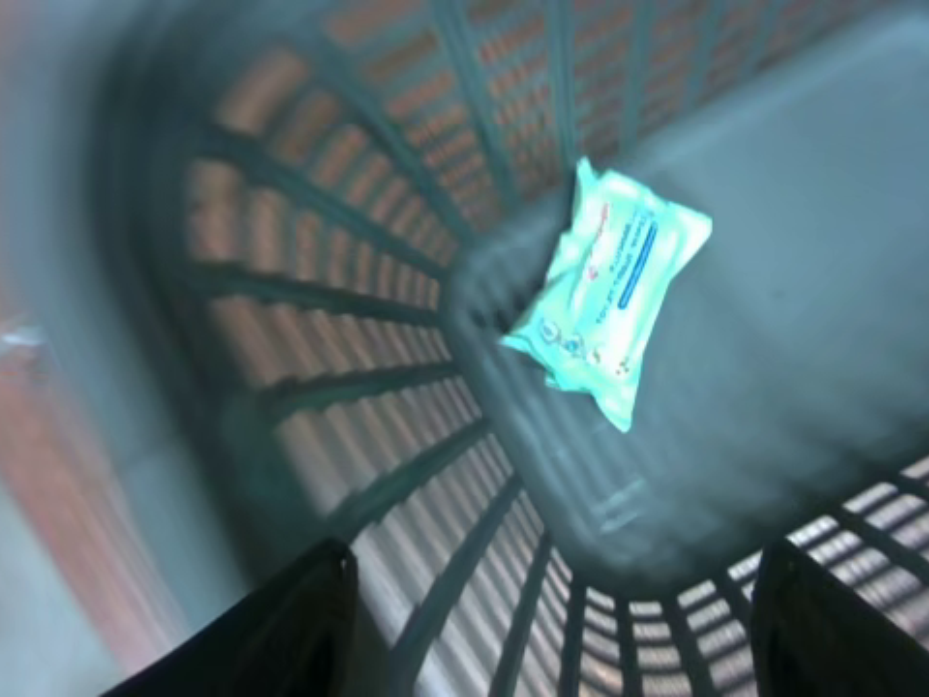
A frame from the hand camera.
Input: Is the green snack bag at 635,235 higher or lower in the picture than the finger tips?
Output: Higher
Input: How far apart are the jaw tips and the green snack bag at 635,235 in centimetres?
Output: About 26.1 cm
